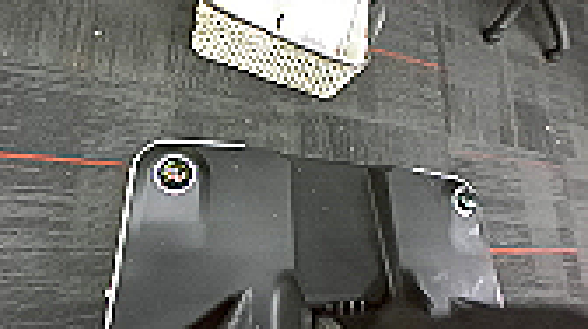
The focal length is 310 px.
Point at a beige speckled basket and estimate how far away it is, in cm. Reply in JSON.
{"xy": [232, 40], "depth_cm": 68.7}
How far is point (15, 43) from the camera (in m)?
0.618
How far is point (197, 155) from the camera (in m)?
0.446
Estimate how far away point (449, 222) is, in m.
0.595
